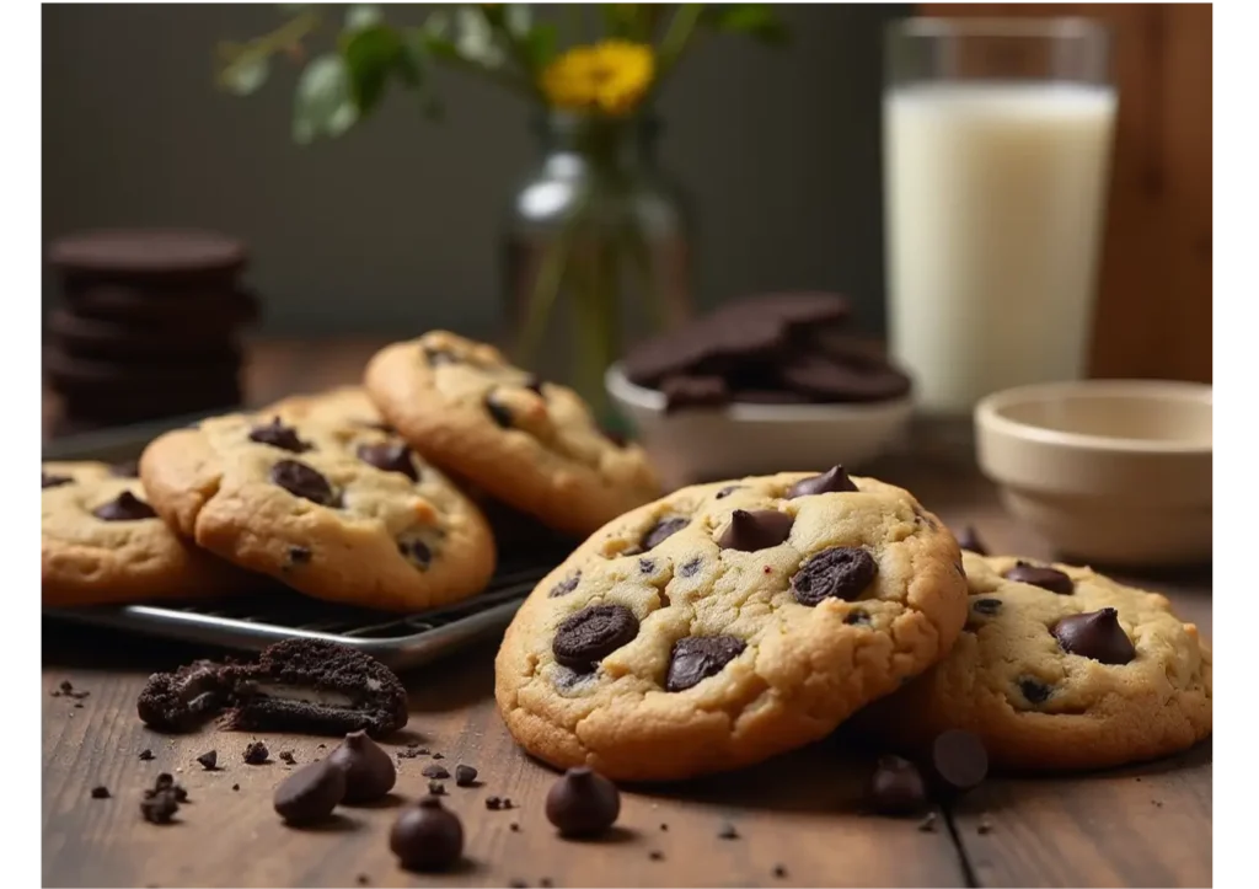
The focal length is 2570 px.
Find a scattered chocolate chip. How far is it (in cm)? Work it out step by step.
Position in the image: (1096, 636)
Endpoints: (1054, 625), (1136, 648)
Size in pixels = √((1136 - 1054)² + (648 - 625)²) = 85 px
True size ≈ 1.9 cm
Depth = focal length · true size / size in pixels = 2570 · 1.9 / 85 = 57.4 cm
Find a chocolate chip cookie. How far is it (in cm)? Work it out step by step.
Position in the image: (730, 626)
Endpoints: (501, 701), (957, 551)
Size in pixels = √((957 - 501)² + (701 - 551)²) = 480 px
True size ≈ 10.3 cm
Depth = focal length · true size / size in pixels = 2570 · 10.3 / 480 = 55.1 cm
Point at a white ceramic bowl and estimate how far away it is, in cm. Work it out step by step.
Position in the image: (755, 433)
Endpoints: (635, 428), (896, 435)
Size in pixels = √((896 - 635)² + (435 - 428)²) = 261 px
True size ≈ 7.7 cm
Depth = focal length · true size / size in pixels = 2570 · 7.7 / 261 = 75.8 cm
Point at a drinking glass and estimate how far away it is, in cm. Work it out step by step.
Position in the image: (994, 199)
Endpoints: (966, 411), (1005, 21)
Size in pixels = √((1005 - 966)² + (411 - 21)²) = 392 px
True size ≈ 12.9 cm
Depth = focal length · true size / size in pixels = 2570 · 12.9 / 392 = 84.6 cm
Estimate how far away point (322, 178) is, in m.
1.03
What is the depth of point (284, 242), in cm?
103.9
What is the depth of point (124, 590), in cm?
60.8
